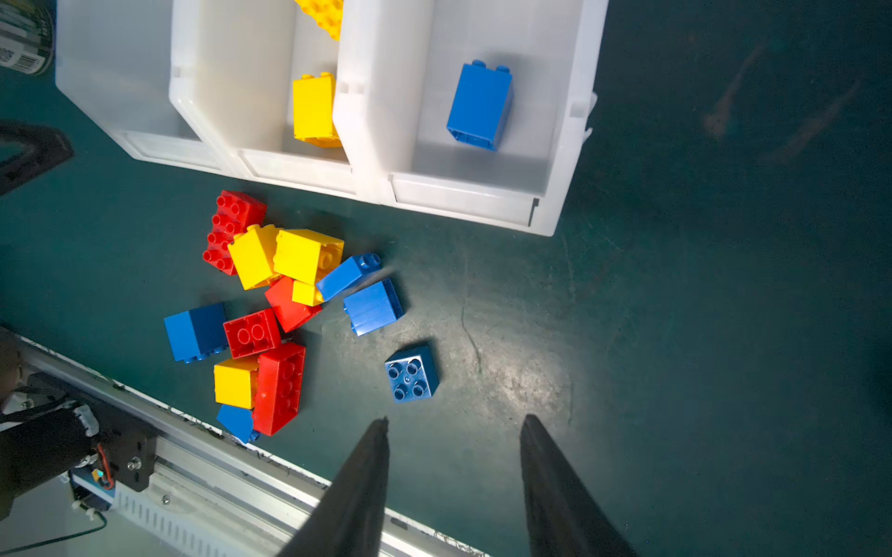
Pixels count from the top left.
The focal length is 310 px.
Query: If this photo were flipped top-to-bottom, would the yellow lego located at (252, 248) be to the left or right of the blue lego located at (484, 93)? Return JSON.
Result: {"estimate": "left"}
Query: A guess about which side of the yellow lego located at (252, 248) the blue lego located at (484, 93) is on turned out correct. Which side was guessed, right or left? Return JSON.
Result: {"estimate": "right"}
